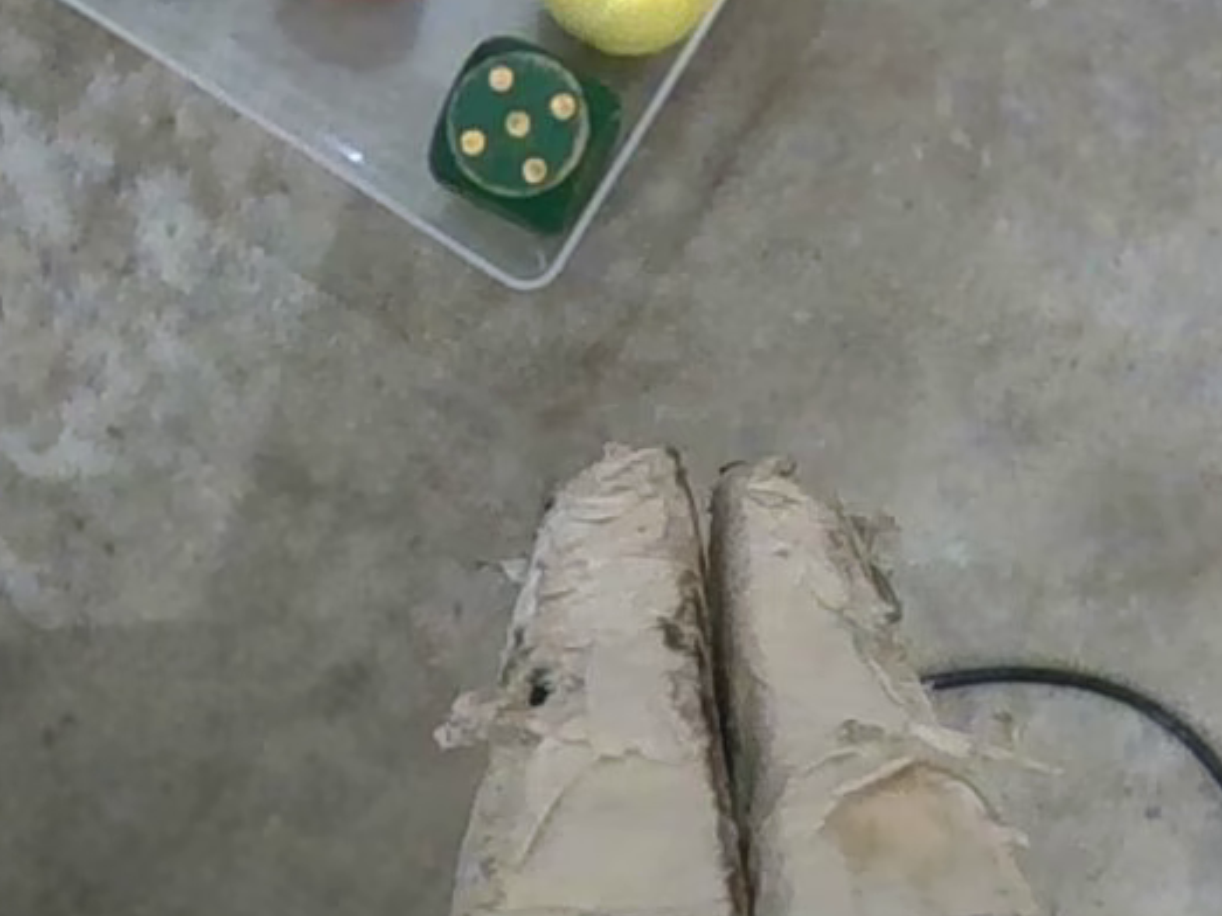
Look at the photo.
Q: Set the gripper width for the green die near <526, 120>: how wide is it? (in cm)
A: 5.7 cm, roughly.
